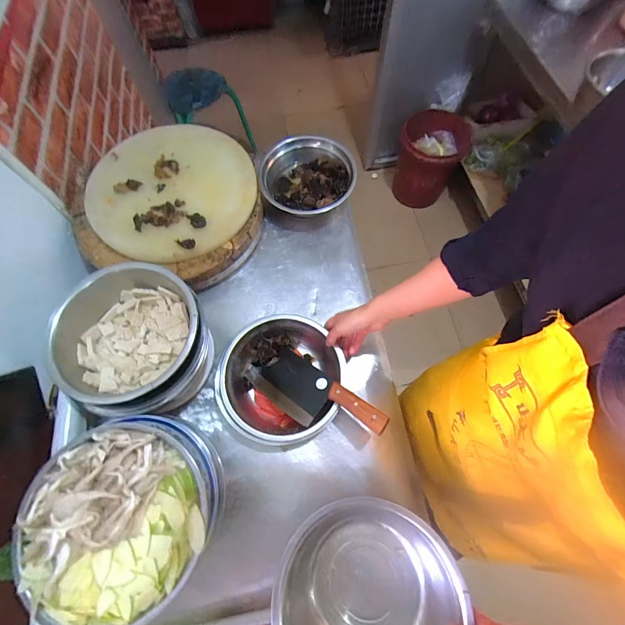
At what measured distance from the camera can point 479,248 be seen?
0.42 meters

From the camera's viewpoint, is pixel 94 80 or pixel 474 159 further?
pixel 474 159

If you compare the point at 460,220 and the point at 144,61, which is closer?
the point at 144,61

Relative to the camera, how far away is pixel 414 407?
61.6 centimetres

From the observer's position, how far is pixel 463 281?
1.473 ft

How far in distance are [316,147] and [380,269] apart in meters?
0.98

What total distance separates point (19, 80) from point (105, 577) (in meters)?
0.91

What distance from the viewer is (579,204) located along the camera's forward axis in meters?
0.21

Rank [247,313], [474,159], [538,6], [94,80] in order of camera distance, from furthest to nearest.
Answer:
[474,159] → [538,6] → [94,80] → [247,313]

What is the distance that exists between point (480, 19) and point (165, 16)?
6.344 ft

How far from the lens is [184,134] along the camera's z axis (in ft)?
2.47

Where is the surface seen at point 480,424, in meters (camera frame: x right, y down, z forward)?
(0.216, 0.144, 0.414)

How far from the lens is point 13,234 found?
25.94 inches

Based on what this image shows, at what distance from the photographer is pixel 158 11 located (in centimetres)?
203.5

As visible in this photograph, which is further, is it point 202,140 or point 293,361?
point 202,140

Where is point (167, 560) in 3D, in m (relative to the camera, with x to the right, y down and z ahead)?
(-0.181, 0.309, 0.400)

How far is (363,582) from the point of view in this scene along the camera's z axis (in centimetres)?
47.5

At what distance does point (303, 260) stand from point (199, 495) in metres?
0.52

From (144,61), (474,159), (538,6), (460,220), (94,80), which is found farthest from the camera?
(460,220)

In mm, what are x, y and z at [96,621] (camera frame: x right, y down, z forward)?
(-254, 362, 376)

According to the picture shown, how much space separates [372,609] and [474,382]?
356 millimetres

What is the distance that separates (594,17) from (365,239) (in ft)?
4.25

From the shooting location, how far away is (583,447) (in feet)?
0.69
